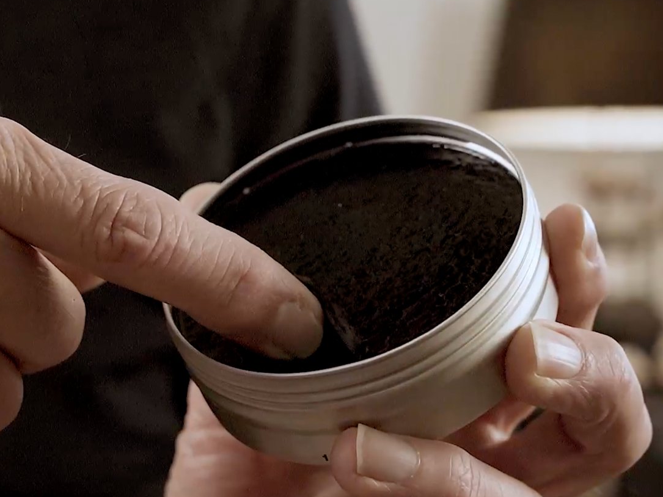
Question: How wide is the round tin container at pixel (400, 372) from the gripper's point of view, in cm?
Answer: About 7.9cm across.

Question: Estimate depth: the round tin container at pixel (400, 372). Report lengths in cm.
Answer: 20.0cm or so.

